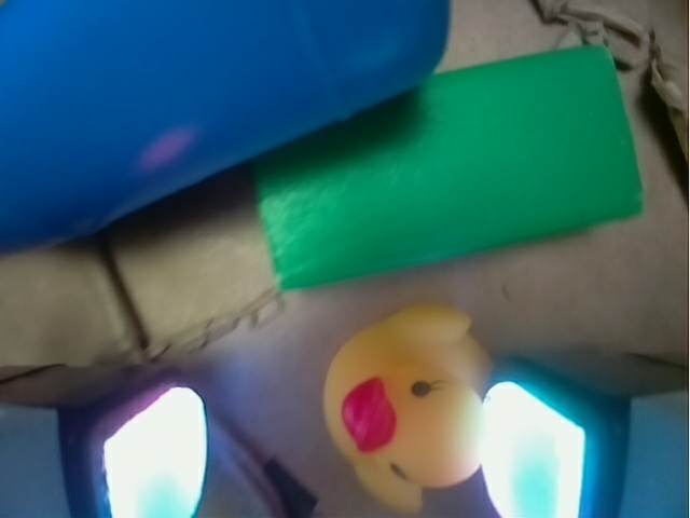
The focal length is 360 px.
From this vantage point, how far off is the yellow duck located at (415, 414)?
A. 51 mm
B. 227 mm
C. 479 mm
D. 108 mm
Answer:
A
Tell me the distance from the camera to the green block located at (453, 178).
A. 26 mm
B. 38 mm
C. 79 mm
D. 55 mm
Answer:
D
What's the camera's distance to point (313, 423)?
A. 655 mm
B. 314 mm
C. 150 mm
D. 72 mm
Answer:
D
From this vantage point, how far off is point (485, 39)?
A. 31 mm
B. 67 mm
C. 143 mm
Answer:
B
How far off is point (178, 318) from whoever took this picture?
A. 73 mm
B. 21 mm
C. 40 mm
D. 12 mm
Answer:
A
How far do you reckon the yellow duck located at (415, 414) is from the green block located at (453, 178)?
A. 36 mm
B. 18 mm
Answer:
A
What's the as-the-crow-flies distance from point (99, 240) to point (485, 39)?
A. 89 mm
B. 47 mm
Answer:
A
